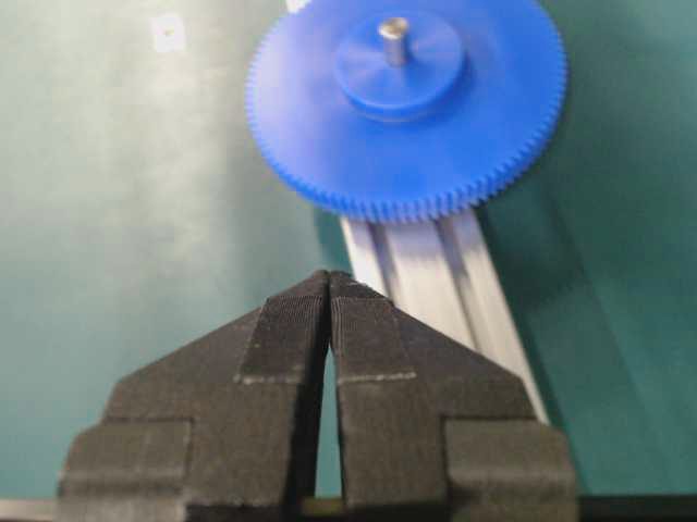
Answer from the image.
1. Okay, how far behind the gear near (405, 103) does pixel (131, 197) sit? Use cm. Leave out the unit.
7.8
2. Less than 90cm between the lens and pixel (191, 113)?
yes
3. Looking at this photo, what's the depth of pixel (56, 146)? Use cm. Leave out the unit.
40.8
